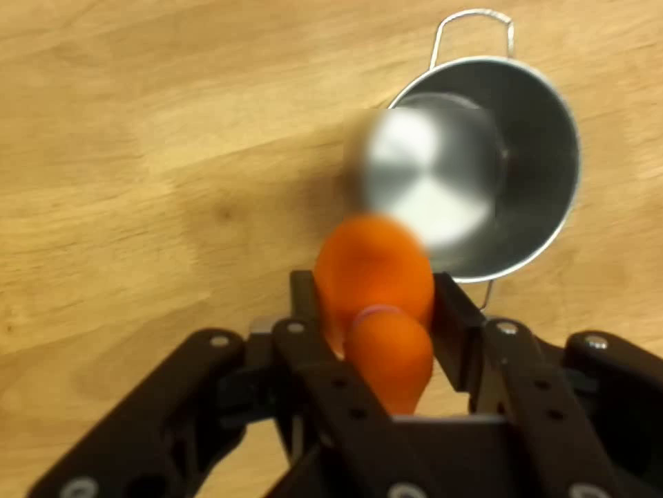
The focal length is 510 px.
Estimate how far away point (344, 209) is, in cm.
28.6
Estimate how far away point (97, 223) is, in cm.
28.4
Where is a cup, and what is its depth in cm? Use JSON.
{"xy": [541, 162], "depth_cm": 24.4}
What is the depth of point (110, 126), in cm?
27.5
